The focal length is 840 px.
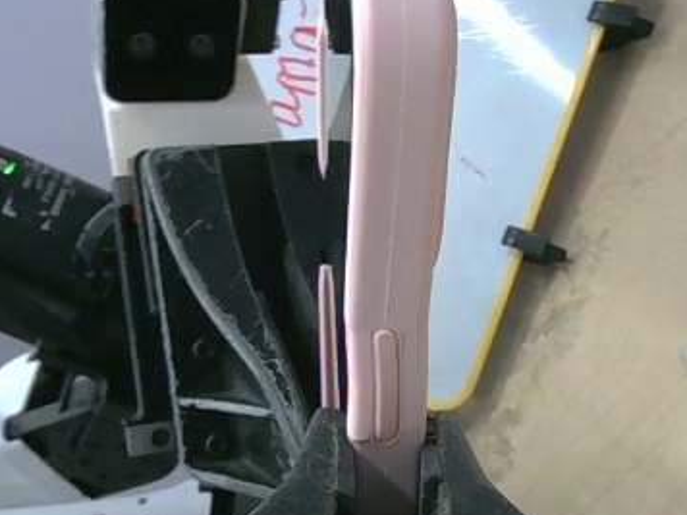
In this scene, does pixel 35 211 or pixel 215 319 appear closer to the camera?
pixel 215 319

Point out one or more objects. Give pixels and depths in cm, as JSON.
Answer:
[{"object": "pink case", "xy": [396, 116], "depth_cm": 10.5}]

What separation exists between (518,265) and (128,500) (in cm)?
27.8

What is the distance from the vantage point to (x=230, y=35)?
27.1cm

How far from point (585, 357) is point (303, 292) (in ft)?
0.919

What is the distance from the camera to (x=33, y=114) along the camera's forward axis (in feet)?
2.226

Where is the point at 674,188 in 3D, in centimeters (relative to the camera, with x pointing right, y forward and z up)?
(18.2, 45.5, 3.8)

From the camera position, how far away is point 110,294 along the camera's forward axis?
0.335 metres

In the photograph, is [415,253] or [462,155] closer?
[415,253]

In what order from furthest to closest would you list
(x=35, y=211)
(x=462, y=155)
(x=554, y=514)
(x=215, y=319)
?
1. (x=462, y=155)
2. (x=554, y=514)
3. (x=35, y=211)
4. (x=215, y=319)

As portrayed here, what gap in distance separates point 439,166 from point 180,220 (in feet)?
0.491

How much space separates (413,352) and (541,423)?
398mm

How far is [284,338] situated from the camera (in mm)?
231

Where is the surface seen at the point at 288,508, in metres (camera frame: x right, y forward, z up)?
(-0.006, 0.095, -0.029)

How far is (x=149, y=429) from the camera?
26.6 centimetres

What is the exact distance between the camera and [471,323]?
0.545 m

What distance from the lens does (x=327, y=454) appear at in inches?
4.53

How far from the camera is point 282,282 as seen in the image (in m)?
0.245
